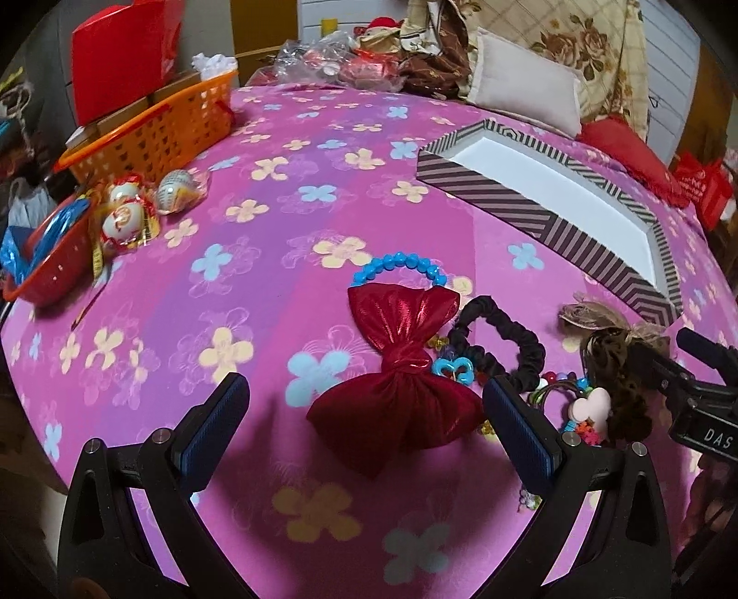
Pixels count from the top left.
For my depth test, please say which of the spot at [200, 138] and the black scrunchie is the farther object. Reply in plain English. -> The spot at [200, 138] is further.
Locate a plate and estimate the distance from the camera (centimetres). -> There isn't a plate in this view.
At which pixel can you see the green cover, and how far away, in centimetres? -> I can't see the green cover here.
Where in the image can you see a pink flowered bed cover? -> [184, 286]
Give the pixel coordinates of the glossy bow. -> [396, 368]
